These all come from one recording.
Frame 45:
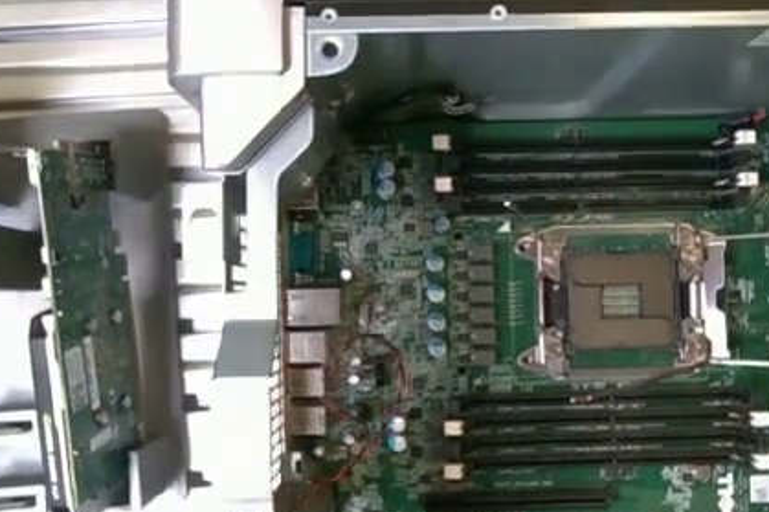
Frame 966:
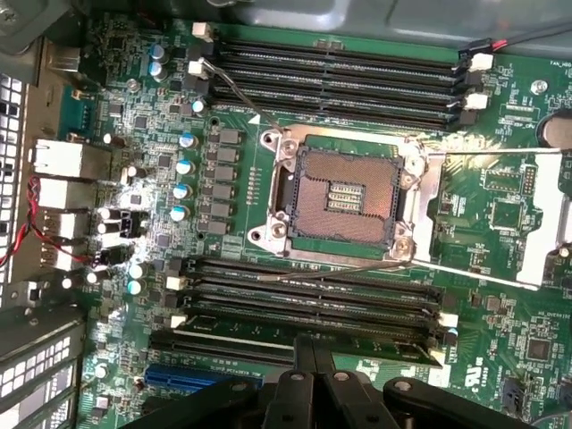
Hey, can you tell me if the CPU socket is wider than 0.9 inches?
Yes
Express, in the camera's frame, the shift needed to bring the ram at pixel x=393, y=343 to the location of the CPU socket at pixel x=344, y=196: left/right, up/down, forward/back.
1.1 inches left, 3.3 inches up, 0.2 inches forward
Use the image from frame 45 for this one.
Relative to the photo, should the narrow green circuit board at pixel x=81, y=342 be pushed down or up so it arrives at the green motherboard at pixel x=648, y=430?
Down
